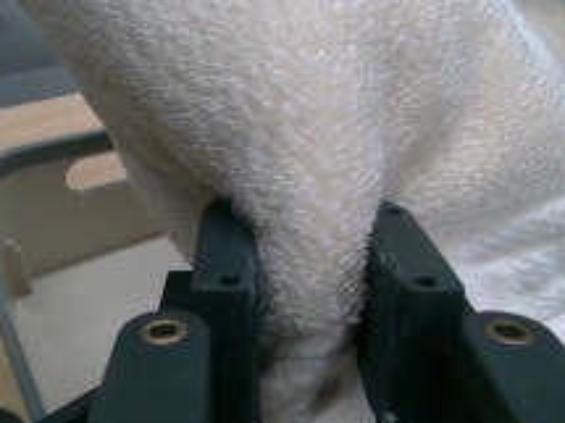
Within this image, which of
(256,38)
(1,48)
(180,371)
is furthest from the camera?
(1,48)

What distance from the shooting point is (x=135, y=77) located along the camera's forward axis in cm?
8.2

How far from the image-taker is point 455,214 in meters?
0.121

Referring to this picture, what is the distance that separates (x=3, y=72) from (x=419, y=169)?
1639 mm

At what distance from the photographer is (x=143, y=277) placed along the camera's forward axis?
13.43 inches

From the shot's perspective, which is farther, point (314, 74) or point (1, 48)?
point (1, 48)

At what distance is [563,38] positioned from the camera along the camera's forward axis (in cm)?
16.2

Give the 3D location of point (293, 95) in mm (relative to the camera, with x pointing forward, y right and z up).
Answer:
(87, 1, 17)

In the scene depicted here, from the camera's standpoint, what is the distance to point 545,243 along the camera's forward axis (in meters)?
0.136

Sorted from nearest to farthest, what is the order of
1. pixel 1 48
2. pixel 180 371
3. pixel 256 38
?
1. pixel 180 371
2. pixel 256 38
3. pixel 1 48

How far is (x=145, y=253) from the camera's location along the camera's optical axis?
355 millimetres

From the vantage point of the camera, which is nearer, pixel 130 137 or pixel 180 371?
pixel 180 371

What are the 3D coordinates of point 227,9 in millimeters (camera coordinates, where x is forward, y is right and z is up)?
(81, -8, 29)

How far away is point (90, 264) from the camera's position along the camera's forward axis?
0.341 metres

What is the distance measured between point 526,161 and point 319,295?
2.47 inches

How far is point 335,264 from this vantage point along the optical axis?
9.0 cm

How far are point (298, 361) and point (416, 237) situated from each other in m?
0.027

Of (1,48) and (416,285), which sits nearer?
(416,285)

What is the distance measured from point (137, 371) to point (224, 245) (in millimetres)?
27

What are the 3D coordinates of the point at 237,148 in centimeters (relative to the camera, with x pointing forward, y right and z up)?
(8.7, -0.7, 1.0)

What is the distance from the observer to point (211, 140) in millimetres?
87

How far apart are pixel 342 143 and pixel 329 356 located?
0.112 feet
